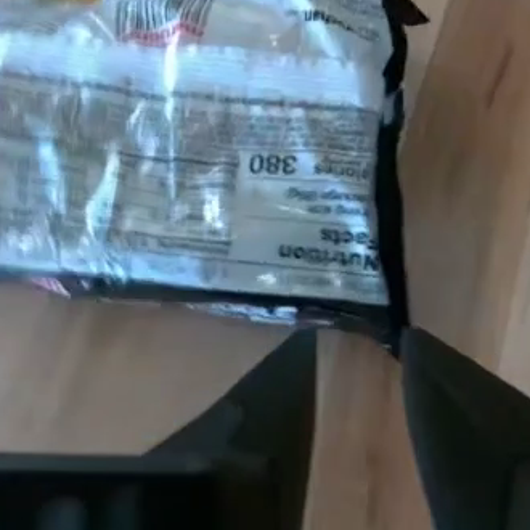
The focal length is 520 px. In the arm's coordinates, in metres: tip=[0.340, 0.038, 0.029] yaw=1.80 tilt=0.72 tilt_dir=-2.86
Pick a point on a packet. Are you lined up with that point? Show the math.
Packet: at (148, 119)
Where the gripper would land if lowered vertically: (361, 381)
Gap right in the image ≈ -0.054 m
Gap up in the image ≈ 0.061 m
Image right, in the arm's axes = (cos(yaw), sin(yaw)) = (cos(1.80), sin(1.80)) = (-0.227, 0.974)
Image up, in the arm's axes = (-sin(yaw), cos(yaw)) = (-0.974, -0.227)
Move = gap right * image right + gap up * image up = -0.054 * (-0.227, 0.974) + 0.061 * (-0.974, -0.227) = (-0.047, -0.066) m
New position = tip + move = (0.340, 0.038) + (-0.047, -0.066) = (0.293, -0.028) m
Distance to move = sqrt((-0.047)^2 + (-0.066)^2) = 0.081 m
Lined up (within 0.02 m)? 0.081 >= 0.02, so no
